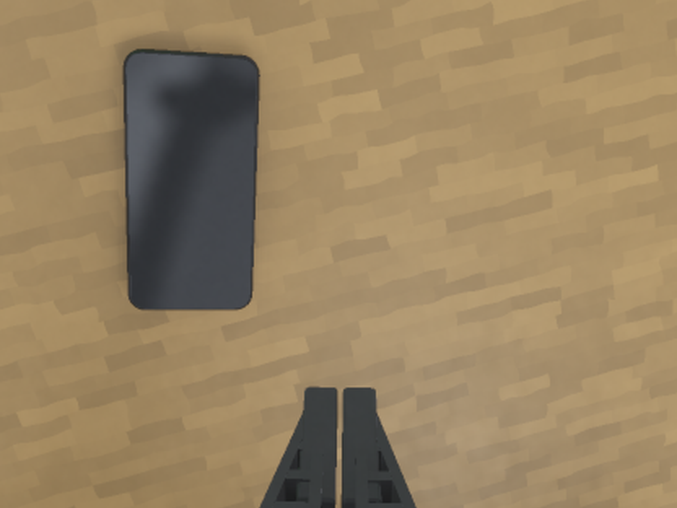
Operator: How far off is the phone located at (191, 178) from whoever took this picture in millimeters? Digits only.
Robot: 415
Operator: Estimate the distance from the camera to the spot at (583, 201). In millimeters, please. Digits only.
Robot: 470
Operator: Estimate depth: the spot at (48, 127). In millimeters, please. Digits only.
Robot: 402
